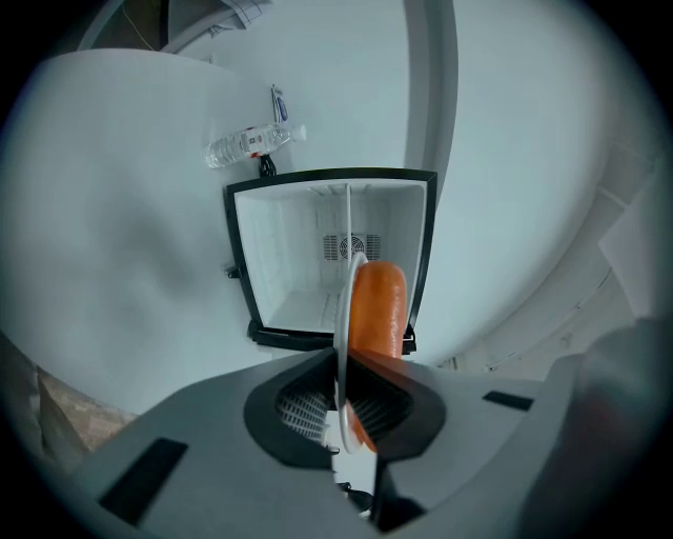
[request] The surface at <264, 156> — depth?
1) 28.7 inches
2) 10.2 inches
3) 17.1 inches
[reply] 3
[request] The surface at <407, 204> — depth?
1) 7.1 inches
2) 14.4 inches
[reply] 2
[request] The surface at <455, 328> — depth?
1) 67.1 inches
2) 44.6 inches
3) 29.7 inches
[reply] 1
